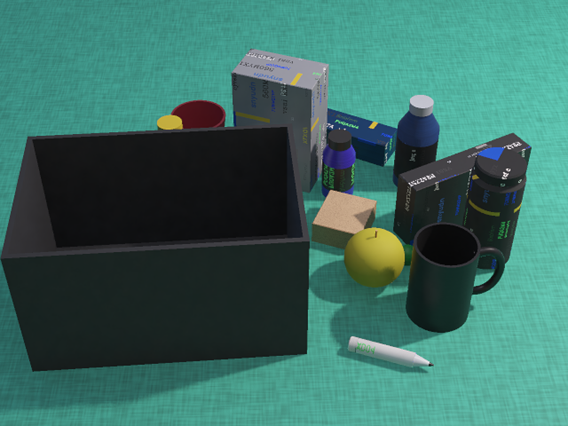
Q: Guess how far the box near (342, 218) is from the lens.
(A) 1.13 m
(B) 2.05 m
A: (A)
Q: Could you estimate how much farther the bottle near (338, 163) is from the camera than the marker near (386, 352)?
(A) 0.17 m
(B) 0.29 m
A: (A)
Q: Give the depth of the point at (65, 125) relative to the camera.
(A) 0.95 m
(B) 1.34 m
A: (B)
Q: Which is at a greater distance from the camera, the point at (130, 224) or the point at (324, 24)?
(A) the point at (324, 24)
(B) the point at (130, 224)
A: (A)
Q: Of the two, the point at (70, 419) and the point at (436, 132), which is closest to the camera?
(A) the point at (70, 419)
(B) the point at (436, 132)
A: (A)
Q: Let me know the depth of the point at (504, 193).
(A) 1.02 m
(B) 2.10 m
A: (A)
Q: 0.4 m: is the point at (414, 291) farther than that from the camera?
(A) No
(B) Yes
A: (B)
